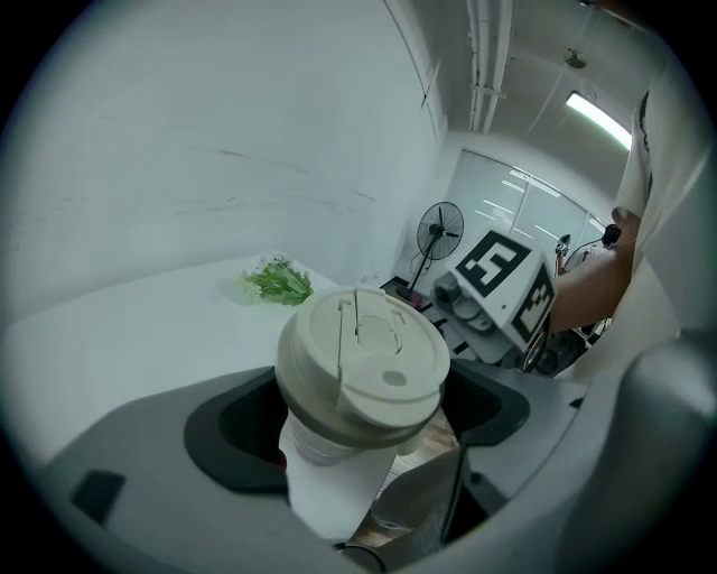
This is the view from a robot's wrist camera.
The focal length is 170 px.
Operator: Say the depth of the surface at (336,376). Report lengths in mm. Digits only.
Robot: 75
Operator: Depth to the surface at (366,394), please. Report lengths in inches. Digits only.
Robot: 2.7
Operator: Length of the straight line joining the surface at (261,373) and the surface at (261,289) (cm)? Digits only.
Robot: 28.9
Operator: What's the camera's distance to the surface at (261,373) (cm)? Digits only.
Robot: 9.3
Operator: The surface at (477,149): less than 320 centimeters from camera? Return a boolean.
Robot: True
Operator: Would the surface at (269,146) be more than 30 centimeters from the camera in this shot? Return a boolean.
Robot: True
